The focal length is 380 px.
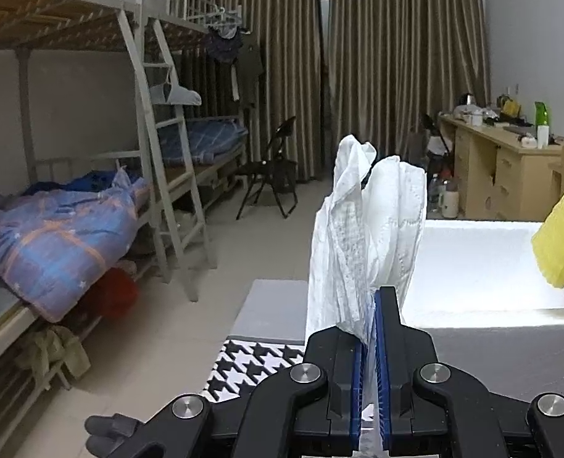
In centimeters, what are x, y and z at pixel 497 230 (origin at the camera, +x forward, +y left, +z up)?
(32.8, -20.9, -0.5)

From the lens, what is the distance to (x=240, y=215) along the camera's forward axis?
123.89 inches

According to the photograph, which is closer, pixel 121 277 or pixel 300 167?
pixel 121 277

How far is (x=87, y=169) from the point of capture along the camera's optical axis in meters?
2.341

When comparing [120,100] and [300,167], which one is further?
[300,167]

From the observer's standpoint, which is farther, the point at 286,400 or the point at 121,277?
the point at 121,277

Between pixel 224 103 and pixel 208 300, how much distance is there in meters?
2.493

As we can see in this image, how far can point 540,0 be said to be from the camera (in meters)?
1.932

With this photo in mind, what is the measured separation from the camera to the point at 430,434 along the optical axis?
6.1 centimetres

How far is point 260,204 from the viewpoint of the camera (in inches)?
132.77

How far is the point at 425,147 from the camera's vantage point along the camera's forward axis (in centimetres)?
320.6

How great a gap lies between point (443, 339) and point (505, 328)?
1.53 inches

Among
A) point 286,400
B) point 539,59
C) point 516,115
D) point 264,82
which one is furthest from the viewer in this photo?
point 264,82

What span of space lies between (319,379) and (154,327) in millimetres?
1869

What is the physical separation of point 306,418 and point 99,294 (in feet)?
5.902

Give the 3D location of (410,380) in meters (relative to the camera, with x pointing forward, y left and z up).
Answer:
(0.073, -0.026, -0.033)

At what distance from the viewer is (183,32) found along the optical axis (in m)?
2.506

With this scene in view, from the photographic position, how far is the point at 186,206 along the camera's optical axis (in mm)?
2986

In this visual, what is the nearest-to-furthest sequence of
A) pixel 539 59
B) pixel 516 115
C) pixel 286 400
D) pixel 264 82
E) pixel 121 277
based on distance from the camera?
1. pixel 286 400
2. pixel 121 277
3. pixel 539 59
4. pixel 516 115
5. pixel 264 82

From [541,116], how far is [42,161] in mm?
3413

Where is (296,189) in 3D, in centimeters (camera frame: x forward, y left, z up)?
(376.5, -14.2, 38.9)

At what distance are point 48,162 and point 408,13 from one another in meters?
3.418

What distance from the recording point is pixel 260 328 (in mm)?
491
